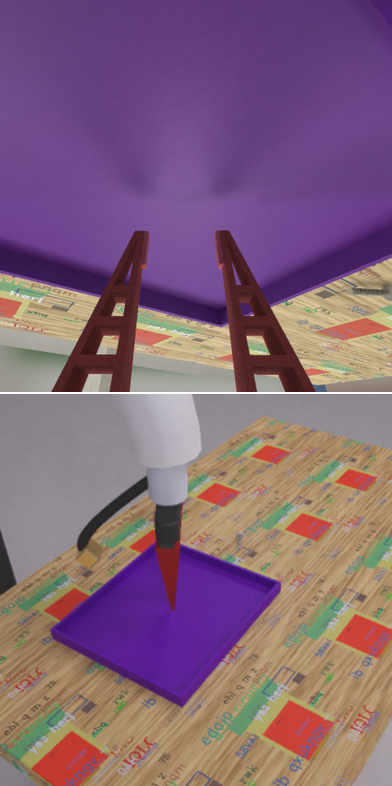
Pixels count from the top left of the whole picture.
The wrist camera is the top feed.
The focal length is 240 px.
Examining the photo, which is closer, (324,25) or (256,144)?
(324,25)

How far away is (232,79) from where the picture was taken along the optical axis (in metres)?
0.082

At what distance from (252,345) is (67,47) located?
1.228 ft

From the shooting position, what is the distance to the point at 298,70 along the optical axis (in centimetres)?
8.2

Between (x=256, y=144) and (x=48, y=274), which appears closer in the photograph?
(x=256, y=144)

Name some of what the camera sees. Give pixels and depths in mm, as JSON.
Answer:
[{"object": "bolt", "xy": [384, 291], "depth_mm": 198}, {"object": "tray", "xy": [177, 140], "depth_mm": 98}]

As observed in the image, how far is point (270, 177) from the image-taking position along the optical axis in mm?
114

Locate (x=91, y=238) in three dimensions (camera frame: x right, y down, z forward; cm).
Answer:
(-6.5, 2.7, 14.4)

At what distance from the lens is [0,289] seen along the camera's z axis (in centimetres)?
19.8

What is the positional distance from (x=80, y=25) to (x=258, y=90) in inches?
2.38

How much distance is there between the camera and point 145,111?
88mm

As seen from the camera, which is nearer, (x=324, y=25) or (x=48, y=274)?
(x=324, y=25)

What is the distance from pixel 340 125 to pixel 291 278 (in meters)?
0.122

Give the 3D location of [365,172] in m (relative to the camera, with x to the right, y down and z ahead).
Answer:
(0.077, -0.011, 0.114)

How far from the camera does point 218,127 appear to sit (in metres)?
0.094

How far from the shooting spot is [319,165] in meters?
0.110

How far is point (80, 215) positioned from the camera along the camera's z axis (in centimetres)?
12.8

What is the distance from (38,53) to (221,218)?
0.349 ft
